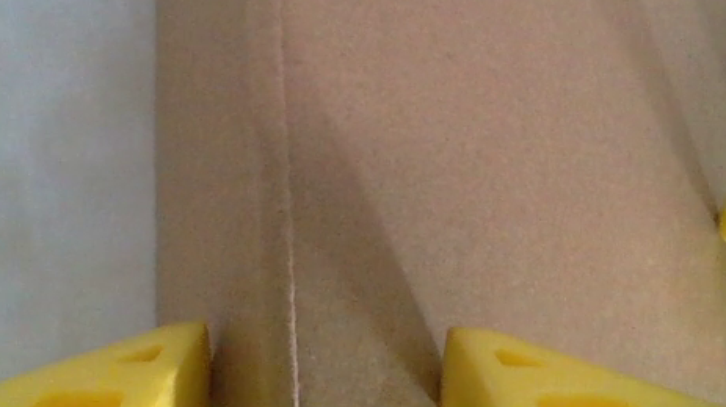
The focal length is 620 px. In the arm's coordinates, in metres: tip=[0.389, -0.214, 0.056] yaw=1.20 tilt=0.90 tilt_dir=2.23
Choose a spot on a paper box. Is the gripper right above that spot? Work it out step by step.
Paper box: pixel (491, 96)
Where the gripper would land: (328, 356)
Error right in the picture ≈ 0.028 m
Error up in the picture ≈ 0.044 m
Picture right, in the arm's axes = (cos(yaw), sin(yaw)) = (cos(1.20), sin(1.20)) = (0.362, 0.932)
Picture up, in the arm's axes = (-sin(yaw), cos(yaw)) = (-0.932, 0.362)
Move = error right × picture right + error up × picture up = 0.028 × (0.362, 0.932) + 0.044 × (-0.932, 0.362) = (-0.031, 0.042) m
New position = tip + move = (0.389, -0.214) + (-0.031, 0.042) = (0.358, -0.172) m
Distance to move = √((-0.031)² + 0.042²) = 0.052 m
Lined up (within 0.02 m)? 0.052 ≥ 0.02, so no
